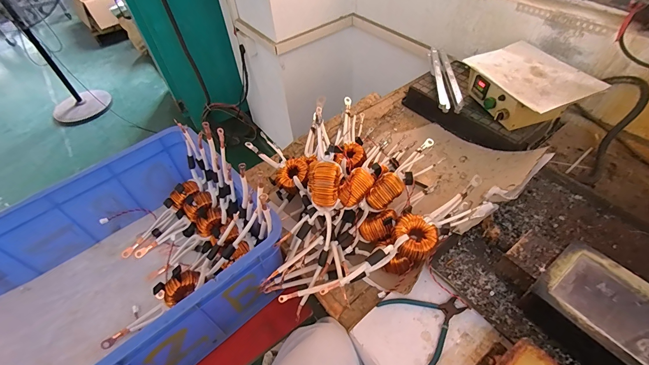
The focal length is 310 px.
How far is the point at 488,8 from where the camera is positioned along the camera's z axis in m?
0.866

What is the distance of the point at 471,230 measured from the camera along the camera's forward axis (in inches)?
24.98

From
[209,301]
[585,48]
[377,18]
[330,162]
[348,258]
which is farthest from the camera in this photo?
[377,18]

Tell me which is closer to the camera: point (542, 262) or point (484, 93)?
point (542, 262)

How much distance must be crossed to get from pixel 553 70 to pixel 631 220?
37.0cm

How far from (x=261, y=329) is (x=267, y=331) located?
0.044 ft

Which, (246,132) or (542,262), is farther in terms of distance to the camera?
(246,132)

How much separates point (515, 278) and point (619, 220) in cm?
30.0

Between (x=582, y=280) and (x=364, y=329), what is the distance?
0.347 metres

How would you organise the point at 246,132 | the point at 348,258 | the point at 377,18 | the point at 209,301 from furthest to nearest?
the point at 246,132
the point at 377,18
the point at 348,258
the point at 209,301

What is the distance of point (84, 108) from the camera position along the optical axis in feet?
7.324

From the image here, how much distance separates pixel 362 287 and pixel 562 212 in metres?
0.448

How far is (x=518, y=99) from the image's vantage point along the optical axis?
0.686 m

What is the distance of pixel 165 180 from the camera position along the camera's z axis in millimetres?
764

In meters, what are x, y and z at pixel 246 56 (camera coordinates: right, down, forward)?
(-0.343, -0.560, 1.383)

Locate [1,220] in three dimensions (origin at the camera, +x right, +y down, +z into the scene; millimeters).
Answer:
(-599, 70, 579)

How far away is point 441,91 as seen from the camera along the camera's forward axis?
853 mm

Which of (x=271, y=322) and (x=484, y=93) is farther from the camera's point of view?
(x=484, y=93)

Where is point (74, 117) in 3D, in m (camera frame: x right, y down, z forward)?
(-1.773, -0.462, 2.213)

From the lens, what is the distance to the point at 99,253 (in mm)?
724

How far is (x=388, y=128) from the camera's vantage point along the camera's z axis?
893 mm

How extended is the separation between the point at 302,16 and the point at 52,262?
3.474ft

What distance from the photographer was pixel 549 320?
0.474m
